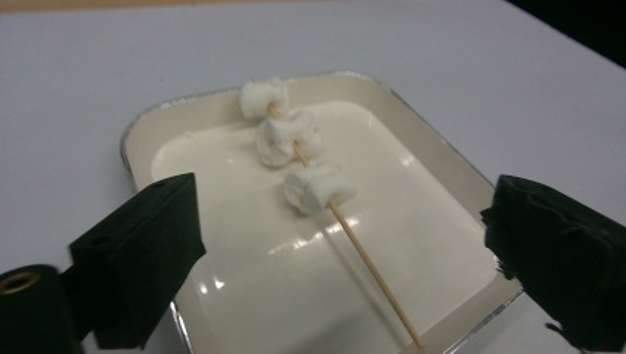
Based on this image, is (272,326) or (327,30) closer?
(272,326)

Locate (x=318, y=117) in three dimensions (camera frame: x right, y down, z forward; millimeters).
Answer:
(3, -37, 196)

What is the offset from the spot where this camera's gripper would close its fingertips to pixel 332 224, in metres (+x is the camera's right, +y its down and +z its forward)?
(0.000, 0.015, 0.035)

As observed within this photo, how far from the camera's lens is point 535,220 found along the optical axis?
7.1 centimetres

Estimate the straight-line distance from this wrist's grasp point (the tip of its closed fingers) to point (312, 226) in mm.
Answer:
38

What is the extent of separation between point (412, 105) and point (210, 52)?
148 millimetres

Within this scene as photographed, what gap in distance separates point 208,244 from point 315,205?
4.8cm

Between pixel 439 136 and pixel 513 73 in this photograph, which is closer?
pixel 439 136

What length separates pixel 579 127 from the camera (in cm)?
25.1

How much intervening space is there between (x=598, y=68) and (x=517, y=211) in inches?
15.18

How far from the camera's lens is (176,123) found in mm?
161

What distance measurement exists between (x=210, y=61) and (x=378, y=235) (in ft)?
0.530

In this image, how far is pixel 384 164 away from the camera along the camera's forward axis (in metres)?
0.181

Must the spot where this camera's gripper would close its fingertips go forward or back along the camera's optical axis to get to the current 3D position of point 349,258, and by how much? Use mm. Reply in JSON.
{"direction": "forward", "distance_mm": 26}

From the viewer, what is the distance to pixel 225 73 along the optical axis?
213 millimetres

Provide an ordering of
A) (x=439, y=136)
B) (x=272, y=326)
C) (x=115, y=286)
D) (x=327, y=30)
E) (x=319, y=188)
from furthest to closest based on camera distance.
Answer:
(x=327, y=30), (x=439, y=136), (x=319, y=188), (x=272, y=326), (x=115, y=286)

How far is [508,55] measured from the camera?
316mm

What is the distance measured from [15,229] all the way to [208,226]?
72 millimetres

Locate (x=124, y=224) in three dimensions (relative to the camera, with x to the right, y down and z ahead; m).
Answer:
(-0.039, 0.010, 0.066)

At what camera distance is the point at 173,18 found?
245 millimetres

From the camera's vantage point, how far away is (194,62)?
0.214 meters

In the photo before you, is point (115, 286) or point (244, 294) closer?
point (115, 286)

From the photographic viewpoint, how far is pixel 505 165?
203 millimetres

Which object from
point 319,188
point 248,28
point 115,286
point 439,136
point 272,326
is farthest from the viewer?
point 248,28

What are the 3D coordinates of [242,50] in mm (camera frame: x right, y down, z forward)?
(-51, -93, 234)

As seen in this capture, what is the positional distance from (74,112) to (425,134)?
190 millimetres

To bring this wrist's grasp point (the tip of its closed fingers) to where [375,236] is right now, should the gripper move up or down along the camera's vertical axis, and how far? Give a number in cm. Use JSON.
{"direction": "down", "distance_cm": 2.0}
